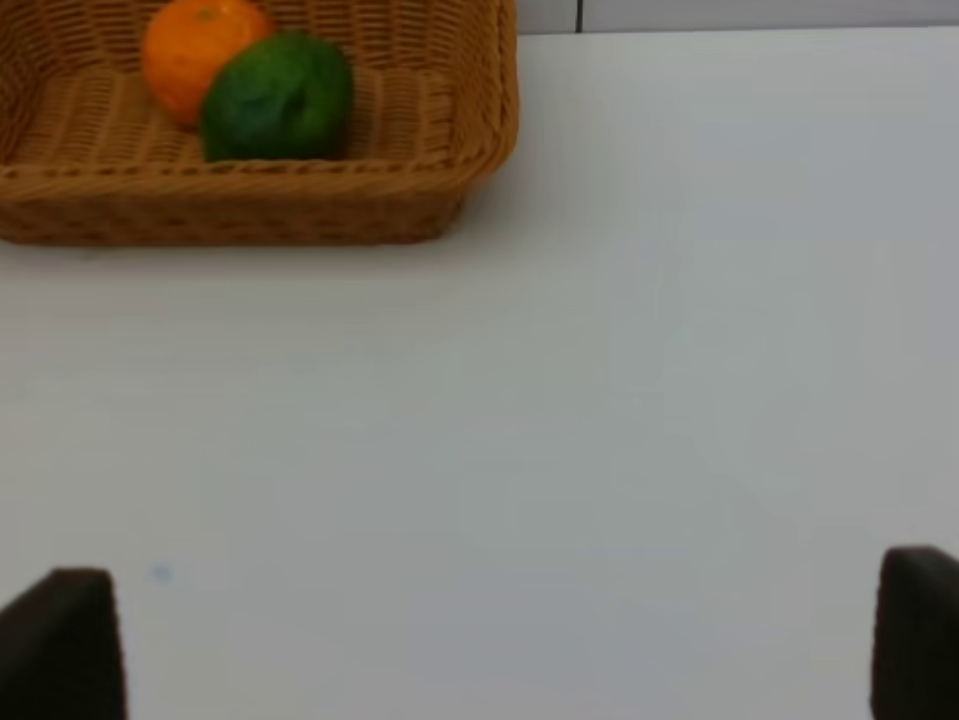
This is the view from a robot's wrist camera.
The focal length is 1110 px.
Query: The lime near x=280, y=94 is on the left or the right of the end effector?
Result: left
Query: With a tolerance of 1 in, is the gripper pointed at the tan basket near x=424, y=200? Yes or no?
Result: no
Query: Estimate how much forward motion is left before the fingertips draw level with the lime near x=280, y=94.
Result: about 428 mm
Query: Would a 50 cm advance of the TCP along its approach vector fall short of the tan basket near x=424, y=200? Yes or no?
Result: no
